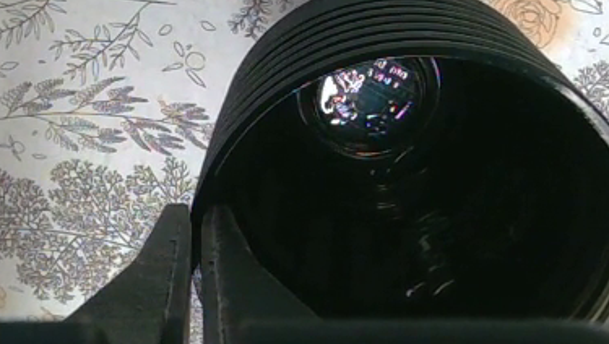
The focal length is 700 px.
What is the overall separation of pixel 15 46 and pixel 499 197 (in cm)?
20.8

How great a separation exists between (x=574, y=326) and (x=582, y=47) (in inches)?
10.03

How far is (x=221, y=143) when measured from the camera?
13.6 cm

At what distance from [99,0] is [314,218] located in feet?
0.449

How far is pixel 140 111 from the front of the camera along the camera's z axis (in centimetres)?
29.7

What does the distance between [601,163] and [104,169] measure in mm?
219

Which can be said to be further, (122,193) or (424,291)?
(122,193)

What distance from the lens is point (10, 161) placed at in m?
0.314

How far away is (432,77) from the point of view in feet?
0.769

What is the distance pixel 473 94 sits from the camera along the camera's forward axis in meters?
0.226

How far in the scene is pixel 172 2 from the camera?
0.274 metres

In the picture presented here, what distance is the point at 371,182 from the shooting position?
0.232m

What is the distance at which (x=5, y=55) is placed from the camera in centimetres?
29.1

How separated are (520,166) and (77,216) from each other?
8.26 inches

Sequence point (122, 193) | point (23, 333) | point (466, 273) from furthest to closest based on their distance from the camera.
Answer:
1. point (122, 193)
2. point (466, 273)
3. point (23, 333)

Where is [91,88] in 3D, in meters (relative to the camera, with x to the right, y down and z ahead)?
(-0.093, -0.036, 0.294)

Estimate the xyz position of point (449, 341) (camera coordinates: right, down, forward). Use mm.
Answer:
(7, 8, 36)

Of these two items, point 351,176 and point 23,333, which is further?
point 351,176

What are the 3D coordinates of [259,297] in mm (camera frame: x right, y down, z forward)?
(-6, 16, 93)

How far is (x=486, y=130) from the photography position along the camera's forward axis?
21.8 cm

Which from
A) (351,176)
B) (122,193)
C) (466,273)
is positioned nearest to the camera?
(466,273)

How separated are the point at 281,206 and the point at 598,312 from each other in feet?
0.284
